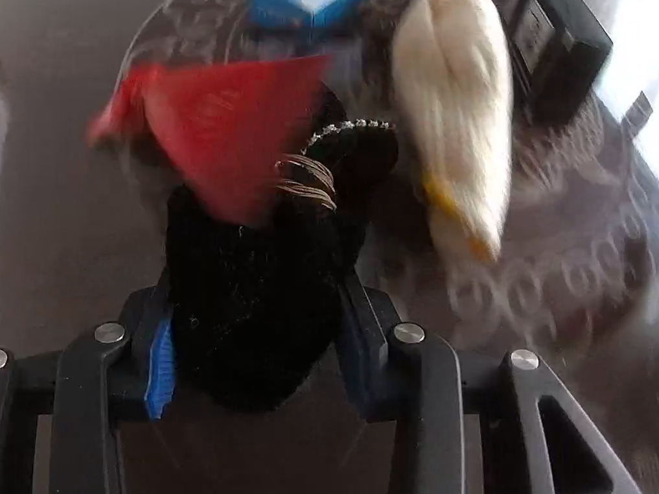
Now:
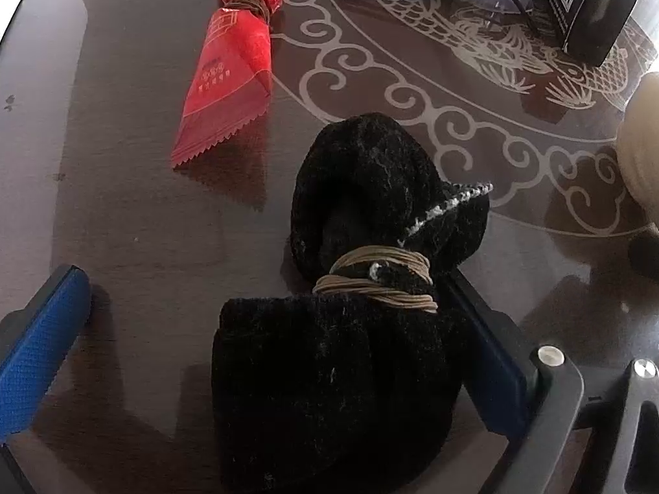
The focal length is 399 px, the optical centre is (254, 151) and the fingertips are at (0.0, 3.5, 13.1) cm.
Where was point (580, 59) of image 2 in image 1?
[546, 123]
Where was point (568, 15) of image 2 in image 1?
[532, 77]
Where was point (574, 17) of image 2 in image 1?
[540, 81]
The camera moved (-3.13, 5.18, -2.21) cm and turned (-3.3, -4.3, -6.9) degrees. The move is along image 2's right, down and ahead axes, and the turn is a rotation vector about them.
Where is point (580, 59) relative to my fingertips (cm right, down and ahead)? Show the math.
Same point in image 1: (546, 123)
Lens distortion: too large to triangulate
Estimated depth ≈ 17.7 cm
Right of the camera ≈ 19.9 cm
Down from the camera ≈ -5.6 cm
From the fingertips = (right, down, depth) - fingertips = (19.9, -5.6, 17.7) - (0.0, 3.5, 13.1) = (19.9, -9.1, 4.6) cm
Between the fingers? no
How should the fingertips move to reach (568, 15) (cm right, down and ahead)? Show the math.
Same point in image 1: (532, 77)
Lens distortion: too large to triangulate
Estimated depth ≈ 17.5 cm
Right of the camera ≈ 19.1 cm
Down from the camera ≈ -8.3 cm
From the fingertips = (right, down, depth) - fingertips = (19.1, -8.3, 17.5) - (0.0, 3.5, 13.1) = (19.1, -11.8, 4.4) cm
Between the fingers? no
